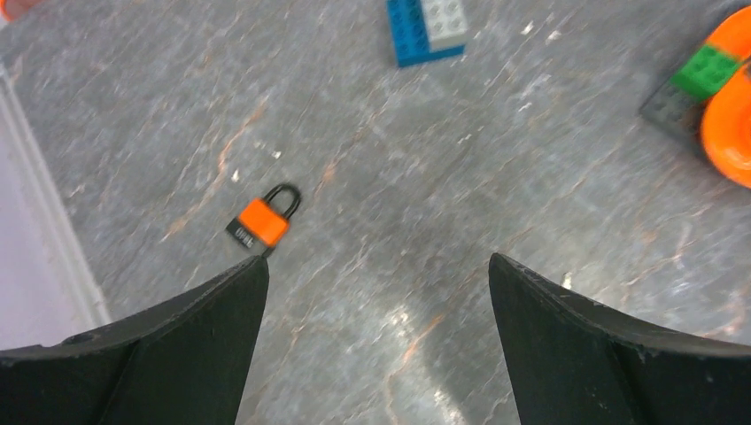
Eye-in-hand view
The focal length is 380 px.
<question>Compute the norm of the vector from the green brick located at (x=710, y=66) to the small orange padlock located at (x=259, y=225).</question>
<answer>About 397 mm, straight-line.</answer>
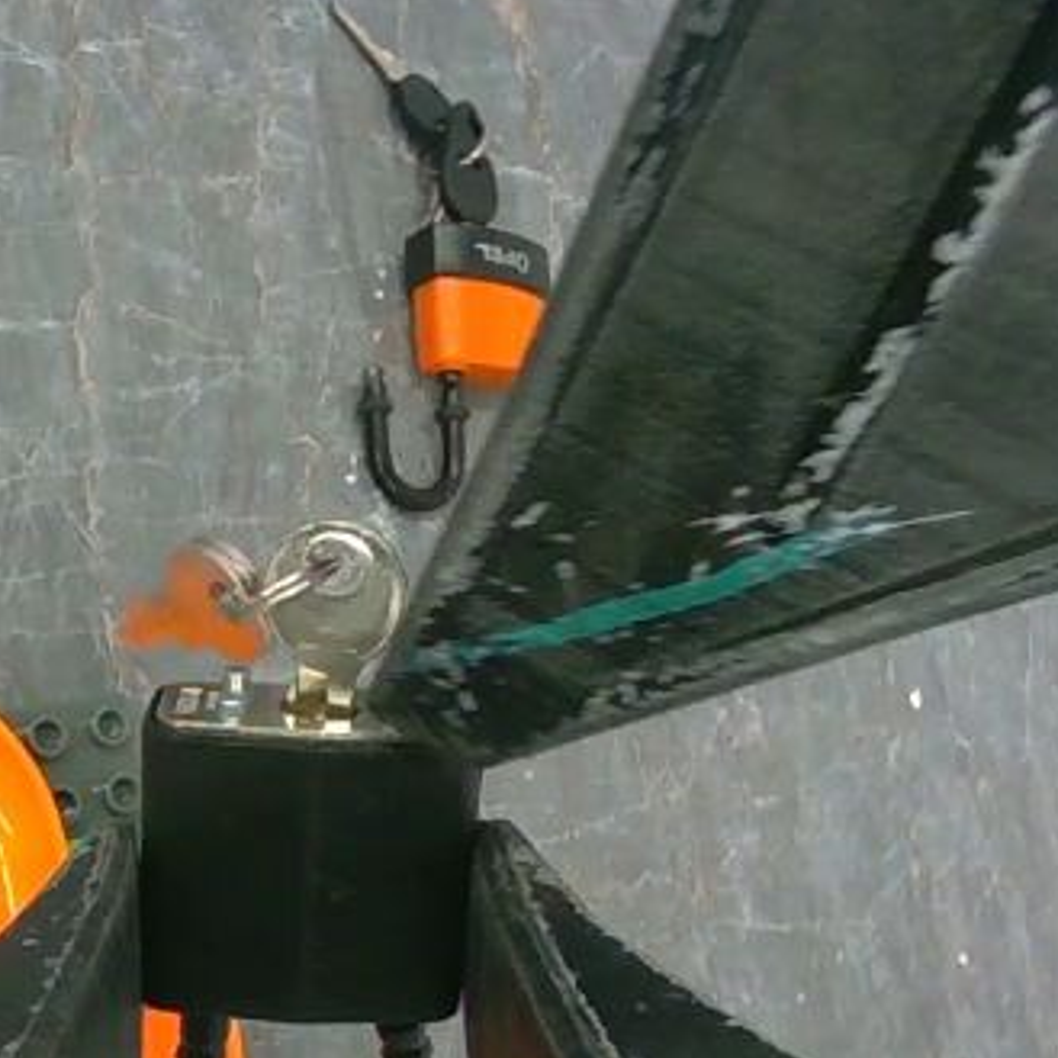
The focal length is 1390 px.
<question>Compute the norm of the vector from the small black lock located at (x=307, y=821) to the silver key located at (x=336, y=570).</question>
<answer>About 29 mm, straight-line.</answer>
